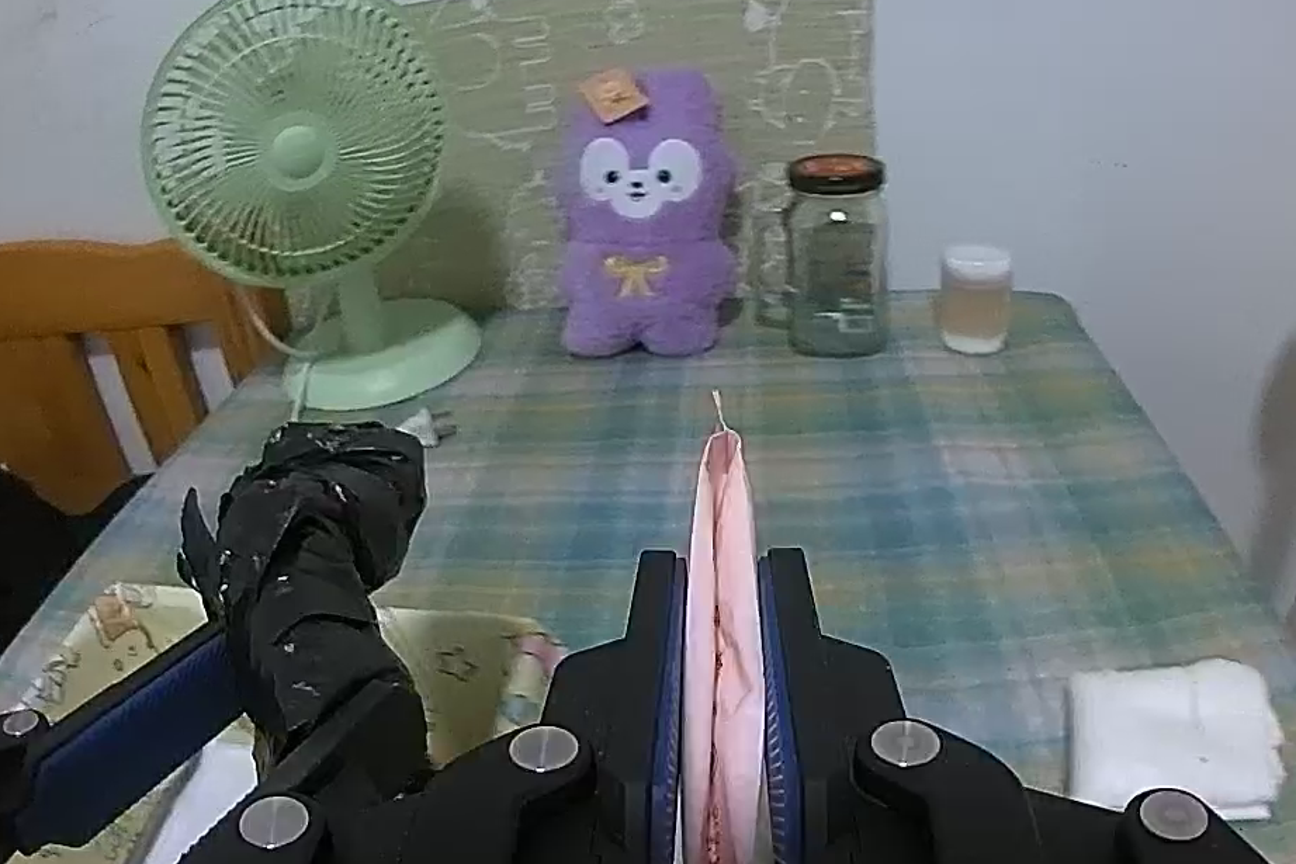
**Question:** To nest the green fan onto the thin pink flat pouch, which horizontal direction must the green fan move as the camera sees it: left or right?
**Answer:** Right.

**Question:** If paint floods the photo upward from the bottom, does the thin pink flat pouch stay clear of it longer than the purple plush toy?
**Answer:** No.

**Question:** Which way should the wrist shift in the image, left or right, to go from hovering above the green fan to hovering above the thin pink flat pouch?
**Answer:** Right.

**Question:** If the hand sits mid-frame, which side of it, left or right, has less room to spare because of the small cotton-swab tub at pixel (973, 299)?
**Answer:** Right.

